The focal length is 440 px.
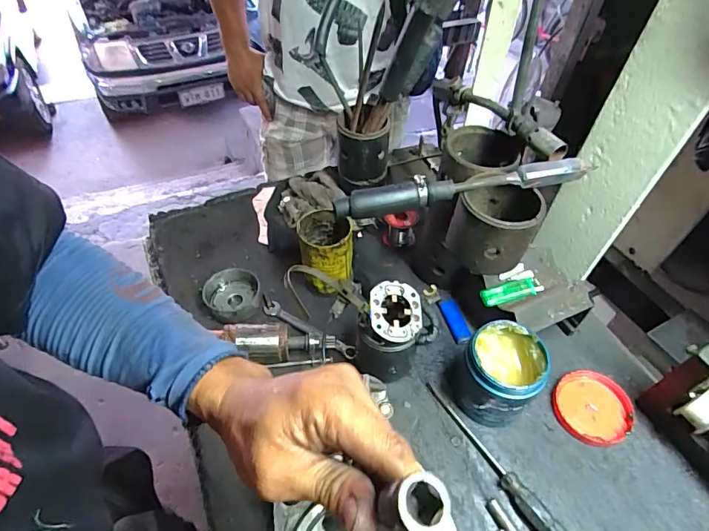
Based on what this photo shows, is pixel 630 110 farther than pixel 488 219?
Yes

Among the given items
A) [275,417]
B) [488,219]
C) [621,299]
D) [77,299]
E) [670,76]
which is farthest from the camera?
[621,299]

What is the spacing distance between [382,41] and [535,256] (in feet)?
1.82

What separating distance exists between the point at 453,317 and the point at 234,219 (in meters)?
0.41

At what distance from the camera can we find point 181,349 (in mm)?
294

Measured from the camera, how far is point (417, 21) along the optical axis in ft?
1.65

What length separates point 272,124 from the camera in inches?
44.88

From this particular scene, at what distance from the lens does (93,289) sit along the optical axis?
1.047 feet

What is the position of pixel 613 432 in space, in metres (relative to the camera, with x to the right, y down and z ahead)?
(0.316, 0.204, 0.534)

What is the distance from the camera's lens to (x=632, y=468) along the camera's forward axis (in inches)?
20.19

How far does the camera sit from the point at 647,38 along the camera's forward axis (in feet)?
1.94

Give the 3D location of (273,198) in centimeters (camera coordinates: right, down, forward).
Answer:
(-14.5, -12.0, 78.3)

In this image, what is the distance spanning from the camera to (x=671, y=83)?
574mm

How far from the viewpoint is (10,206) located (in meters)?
0.28

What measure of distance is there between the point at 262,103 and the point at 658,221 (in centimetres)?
98.5

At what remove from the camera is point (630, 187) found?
68.0 centimetres

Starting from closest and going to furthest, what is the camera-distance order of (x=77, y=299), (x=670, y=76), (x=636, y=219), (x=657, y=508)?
(x=77, y=299) → (x=657, y=508) → (x=670, y=76) → (x=636, y=219)

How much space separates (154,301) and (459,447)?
38.8 cm

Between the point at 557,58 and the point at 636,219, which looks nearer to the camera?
the point at 636,219

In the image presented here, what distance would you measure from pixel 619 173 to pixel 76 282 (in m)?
0.74

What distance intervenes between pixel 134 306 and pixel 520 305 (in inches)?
17.23

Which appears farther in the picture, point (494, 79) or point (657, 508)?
point (494, 79)

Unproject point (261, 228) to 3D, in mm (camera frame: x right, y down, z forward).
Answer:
(-159, -64, 751)
